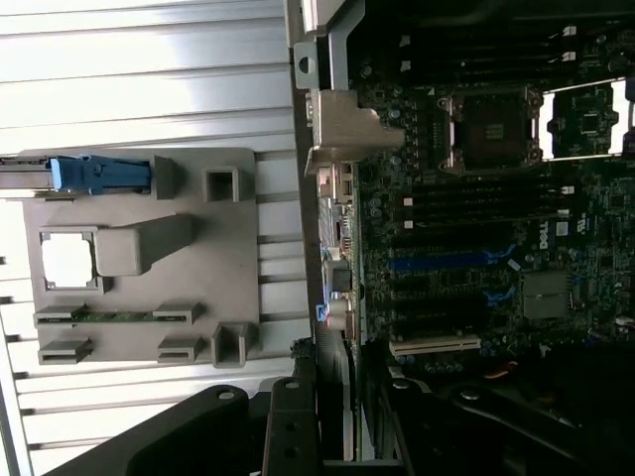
which of the gpu near (x=335, y=391) and the motherboard near (x=476, y=229) does the camera see from farther away
Reply in plain English.
Answer:
The motherboard is the more distant one.
What's the depth to pixel (x=250, y=379)? Reply in plain English.
Answer:
Maybe 403 mm.
How far back from the lens is pixel (x=283, y=195)? Reply in plain English.
Answer:
The camera is 377 mm from pixel (x=283, y=195).
How far does the motherboard near (x=476, y=229) sit from the gpu near (x=335, y=391)? Reply in plain English.
Answer:
About 285 mm.
If I'm looking through this camera, how far away is pixel (x=511, y=223)? Reply in plain English.
Answer:
Roughly 368 mm.
